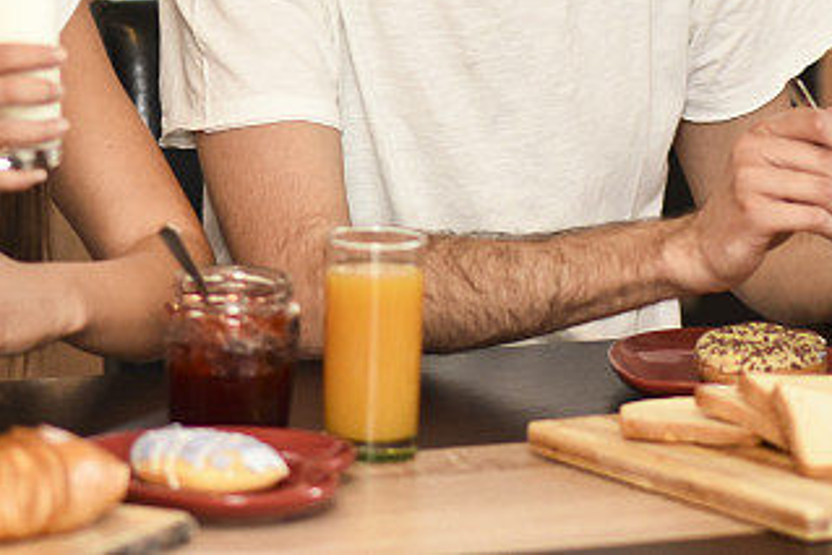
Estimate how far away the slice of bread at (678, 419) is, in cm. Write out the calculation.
Endpoints: (617, 422), (752, 433)
Physical size ~ 7.4 cm
Apparent size = sqrt((752 - 617)**2 + (433 - 422)**2) = 135 px
Focal length ~ 4760 px
Distance = focal length * physical size / apparent size = 4760 * 7.4 / 135 = 260.9 cm
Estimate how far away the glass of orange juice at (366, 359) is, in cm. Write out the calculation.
Endpoints: (375, 227), (370, 462)
Physical size ~ 12.8 cm
Apparent size = sqrt((375 - 370)**2 + (462 - 227)**2) = 235 px
Distance = focal length * physical size / apparent size = 4760 * 12.8 / 235 = 259.3 cm
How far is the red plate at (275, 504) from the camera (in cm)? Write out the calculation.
Endpoints: (102, 447), (350, 447)
Physical size ~ 12.8 cm
Apparent size = 350 - 102 = 248 px
Distance = focal length * physical size / apparent size = 4760 * 12.8 / 248 = 245.7 cm
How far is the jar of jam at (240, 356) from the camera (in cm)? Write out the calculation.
Endpoints: (232, 266), (232, 427)
Physical size ~ 8.8 cm
Apparent size = 427 - 266 = 161 px
Distance = focal length * physical size / apparent size = 4760 * 8.8 / 161 = 260.2 cm
